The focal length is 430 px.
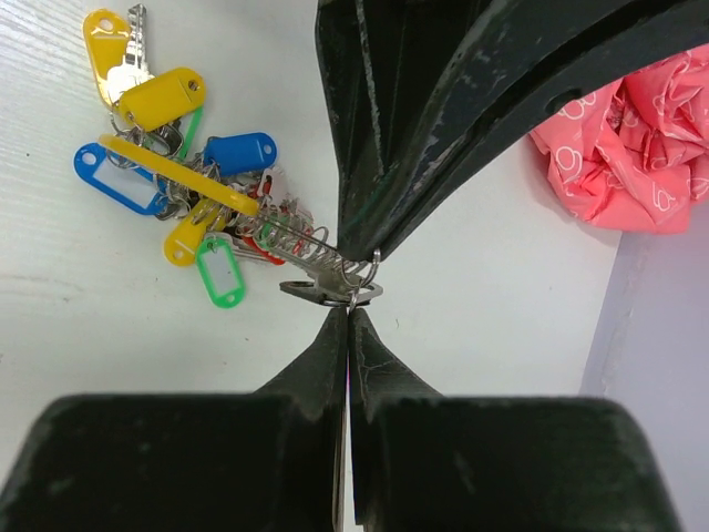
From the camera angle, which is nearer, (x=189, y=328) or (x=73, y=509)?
(x=73, y=509)

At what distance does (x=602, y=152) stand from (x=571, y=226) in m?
0.095

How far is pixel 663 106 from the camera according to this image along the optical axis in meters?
0.425

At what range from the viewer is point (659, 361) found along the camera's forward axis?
562 millimetres

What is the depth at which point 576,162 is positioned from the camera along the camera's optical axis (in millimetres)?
411

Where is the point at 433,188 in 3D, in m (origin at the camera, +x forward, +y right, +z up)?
(0.123, 0.023, 0.022)

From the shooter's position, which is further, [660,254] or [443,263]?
[660,254]

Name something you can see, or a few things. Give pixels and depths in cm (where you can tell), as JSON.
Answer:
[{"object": "flat silver key", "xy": [322, 289], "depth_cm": 15.8}, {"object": "thin wire keyring", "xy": [370, 267]}]

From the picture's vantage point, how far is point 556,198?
1.612 feet

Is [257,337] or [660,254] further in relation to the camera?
[660,254]

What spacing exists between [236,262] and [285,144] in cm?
8.3

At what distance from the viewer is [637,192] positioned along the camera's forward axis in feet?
1.560

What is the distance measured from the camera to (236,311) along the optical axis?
0.282 meters

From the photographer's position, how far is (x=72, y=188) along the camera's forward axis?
21.8cm

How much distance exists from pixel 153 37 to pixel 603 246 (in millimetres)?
574

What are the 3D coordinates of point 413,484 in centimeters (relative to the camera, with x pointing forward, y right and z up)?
(3.0, 0.4, -1.5)

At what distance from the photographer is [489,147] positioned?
4.49 inches
